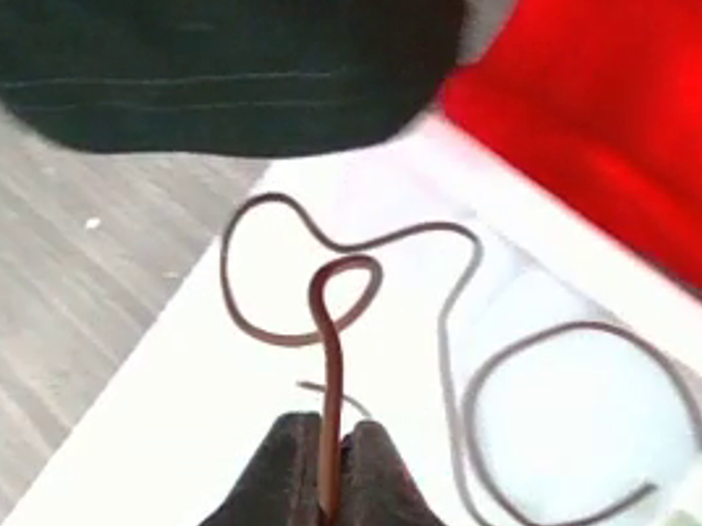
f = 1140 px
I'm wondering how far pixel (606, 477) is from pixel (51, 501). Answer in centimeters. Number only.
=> 13.4
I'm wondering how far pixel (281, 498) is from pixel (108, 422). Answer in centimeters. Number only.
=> 15.3
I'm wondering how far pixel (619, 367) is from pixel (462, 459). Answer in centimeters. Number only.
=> 4.8
